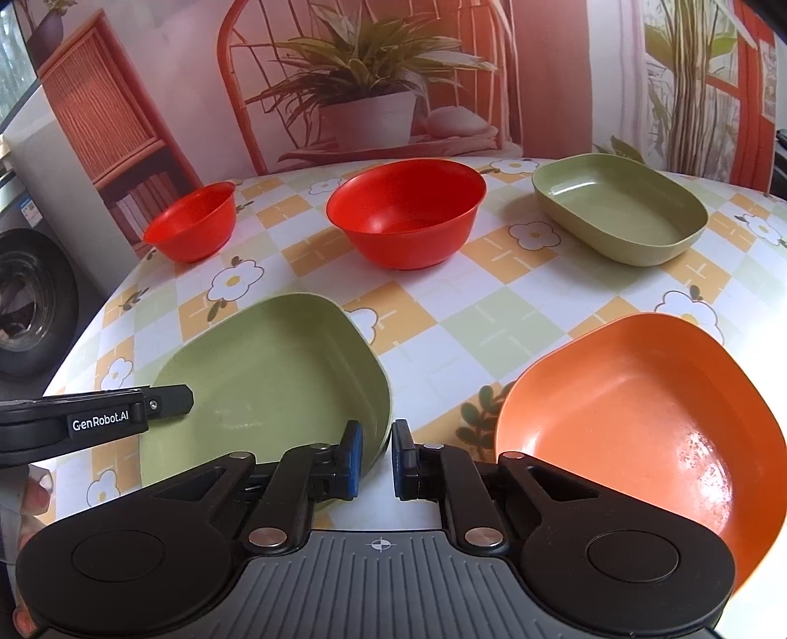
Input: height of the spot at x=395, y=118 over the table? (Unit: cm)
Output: about 2.7 cm
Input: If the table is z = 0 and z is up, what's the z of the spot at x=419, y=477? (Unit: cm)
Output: about 7.6 cm
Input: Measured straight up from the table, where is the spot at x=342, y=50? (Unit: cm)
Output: about 14.9 cm
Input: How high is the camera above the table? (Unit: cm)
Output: about 17.2 cm
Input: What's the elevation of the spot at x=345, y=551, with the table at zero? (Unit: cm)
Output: about 11.0 cm
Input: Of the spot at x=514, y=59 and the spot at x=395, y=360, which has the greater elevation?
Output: the spot at x=514, y=59
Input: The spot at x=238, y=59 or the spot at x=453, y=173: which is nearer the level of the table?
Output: the spot at x=453, y=173
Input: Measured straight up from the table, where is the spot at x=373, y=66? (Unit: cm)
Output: about 11.6 cm
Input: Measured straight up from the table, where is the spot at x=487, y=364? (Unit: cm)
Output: about 0.0 cm
